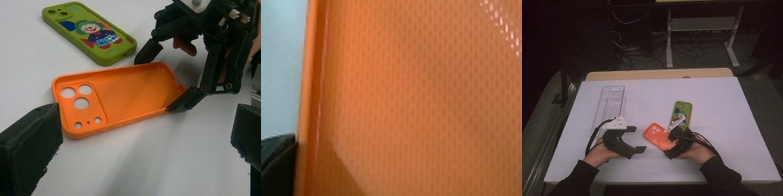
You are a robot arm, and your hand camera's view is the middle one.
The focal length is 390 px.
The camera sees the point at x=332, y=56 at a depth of 3.8 inches.
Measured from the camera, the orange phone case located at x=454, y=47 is 3.7 inches away.
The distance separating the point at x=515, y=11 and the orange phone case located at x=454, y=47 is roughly 0.7 inches.
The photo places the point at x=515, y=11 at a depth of 3.7 inches.
